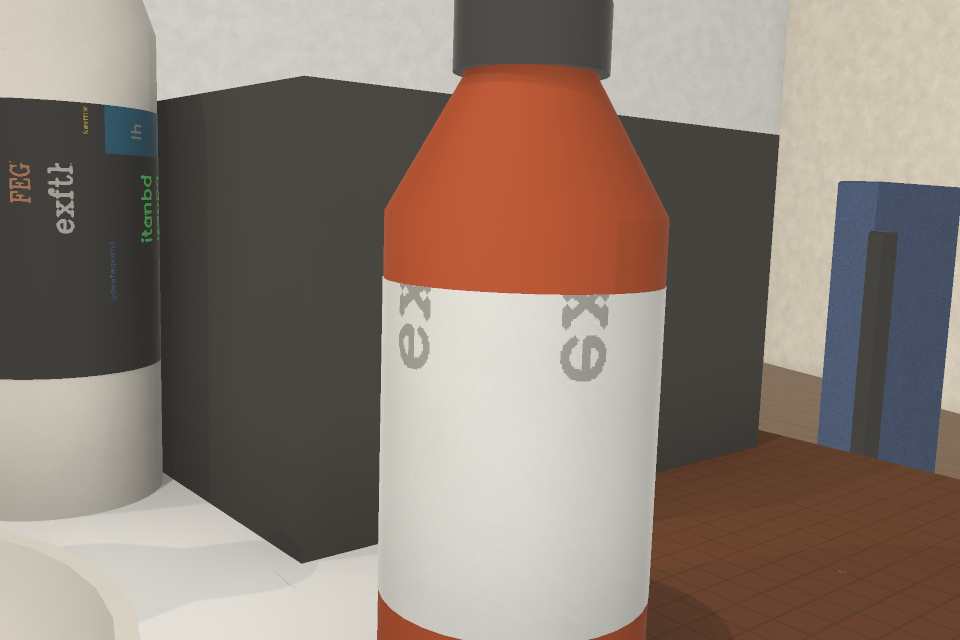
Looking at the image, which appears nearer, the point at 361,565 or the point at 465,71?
the point at 465,71

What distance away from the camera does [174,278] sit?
28.3cm

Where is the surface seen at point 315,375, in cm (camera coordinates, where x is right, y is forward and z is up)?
(-4.1, 22.5, -1.4)

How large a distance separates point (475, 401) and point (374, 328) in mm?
85

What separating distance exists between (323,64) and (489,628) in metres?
3.76

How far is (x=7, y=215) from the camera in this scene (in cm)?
24.1

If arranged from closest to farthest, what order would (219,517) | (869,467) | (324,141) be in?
(324,141), (219,517), (869,467)

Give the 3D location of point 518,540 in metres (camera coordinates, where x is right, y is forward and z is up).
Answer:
(0.007, 0.157, -0.038)

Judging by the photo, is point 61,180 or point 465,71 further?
point 61,180

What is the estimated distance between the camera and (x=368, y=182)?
0.23 m

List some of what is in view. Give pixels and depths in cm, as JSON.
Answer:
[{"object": "bottle", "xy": [521, 346], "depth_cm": 15.2}]

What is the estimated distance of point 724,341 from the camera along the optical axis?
0.33 metres

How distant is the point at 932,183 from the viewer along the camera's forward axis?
3.77 m

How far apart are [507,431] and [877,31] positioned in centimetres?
443.0

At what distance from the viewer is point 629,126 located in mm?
288

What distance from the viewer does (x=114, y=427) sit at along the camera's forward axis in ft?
0.86

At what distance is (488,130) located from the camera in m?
0.16

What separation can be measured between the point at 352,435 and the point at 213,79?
11.781 feet
